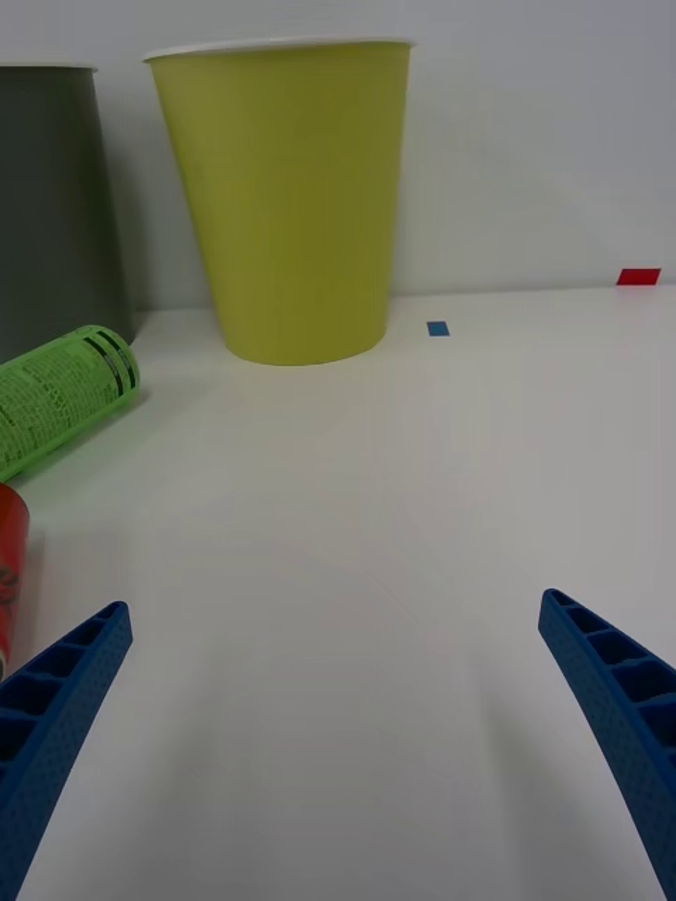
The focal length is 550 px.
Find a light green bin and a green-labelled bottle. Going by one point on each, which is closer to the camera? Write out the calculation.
Light green bin: at (296, 196), depth ~ 40.0 cm
Green-labelled bottle: at (62, 394), depth ~ 36.0 cm
Compare the depths: 36.0 < 40.0
Closer: green-labelled bottle
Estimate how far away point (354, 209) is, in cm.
42.0
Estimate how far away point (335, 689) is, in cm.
22.0
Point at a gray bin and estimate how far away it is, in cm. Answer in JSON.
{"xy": [51, 196], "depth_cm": 42.9}
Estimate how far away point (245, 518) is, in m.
0.312
